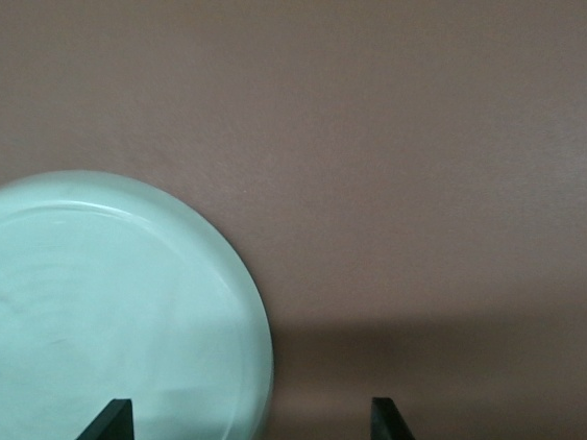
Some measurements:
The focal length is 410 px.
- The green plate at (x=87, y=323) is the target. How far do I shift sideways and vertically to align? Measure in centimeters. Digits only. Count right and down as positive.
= -8.3, -2.6
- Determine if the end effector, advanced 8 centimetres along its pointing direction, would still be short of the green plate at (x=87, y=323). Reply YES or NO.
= NO
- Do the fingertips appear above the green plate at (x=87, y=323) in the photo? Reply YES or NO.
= NO
